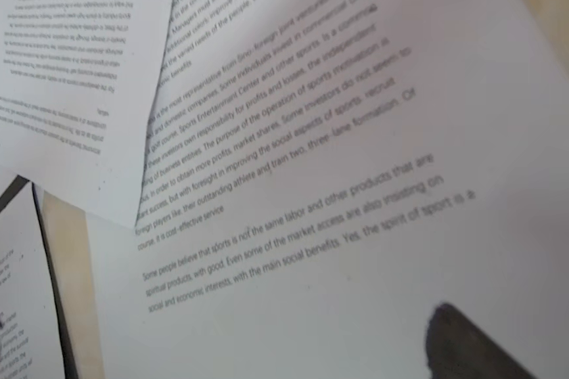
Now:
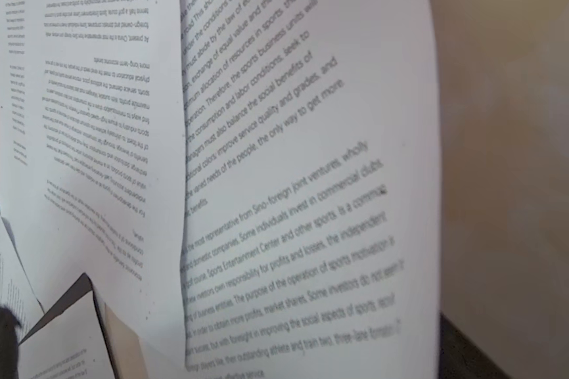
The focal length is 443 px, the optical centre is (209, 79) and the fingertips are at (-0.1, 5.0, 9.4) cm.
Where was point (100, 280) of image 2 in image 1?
[43, 173]
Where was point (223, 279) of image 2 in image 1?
[195, 131]
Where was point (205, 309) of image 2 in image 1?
[169, 165]
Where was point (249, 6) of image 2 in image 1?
out of view
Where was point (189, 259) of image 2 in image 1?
[159, 124]
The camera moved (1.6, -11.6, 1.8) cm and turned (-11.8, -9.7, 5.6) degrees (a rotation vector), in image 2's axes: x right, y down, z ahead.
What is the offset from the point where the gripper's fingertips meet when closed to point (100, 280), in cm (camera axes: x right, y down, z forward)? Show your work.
Match in image 1: (43, 173)
Lens distortion: small
With the camera's turn undone = (43, 173) rotated by (11.8, 9.7, -5.6) degrees = (132, 89)
Shift in y = 89 − 280 = -191 px
Pixels from centre = 89 − 79 = 10 px
Depth = (focal length × move down − pixels from centre × move ahead) ÷ shift = (443 × (-11.6) − 10 × 1.8) ÷ (-191) = (-5138.8 − 18) ÷ (-191) = -5156.8 ÷ (-191) = 27.0 cm
Right of the camera ≈ -6.7 cm
Down from the camera ≈ 11.5 cm
Offset = (right, down, depth) − fingertips = (-6.7, 11.5, 27.0) − (-0.1, 5.0, 9.4) = (-6.6, 6.5, 17.6) cm
Between the fingers? no
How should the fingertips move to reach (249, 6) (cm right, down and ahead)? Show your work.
Match in image 1: out of view, so can't triangulate
Depth by eye ≈ 16.5 cm
Right of the camera ≈ 1.5 cm
Down from the camera ≈ -2.5 cm
Offset = (right, down, depth) − fingertips = (1.5, -2.5, 16.5) − (-0.1, 5.0, 9.4) = (1.6, -7.5, 7.1) cm
Between the fingers? no
